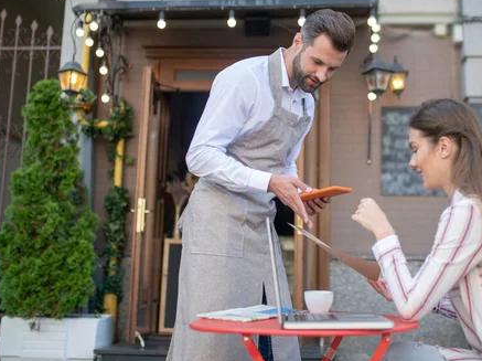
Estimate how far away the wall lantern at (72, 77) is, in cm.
517.6
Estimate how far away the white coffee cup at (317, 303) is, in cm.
204.5
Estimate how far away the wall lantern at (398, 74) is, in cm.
550.4
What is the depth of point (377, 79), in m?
5.359
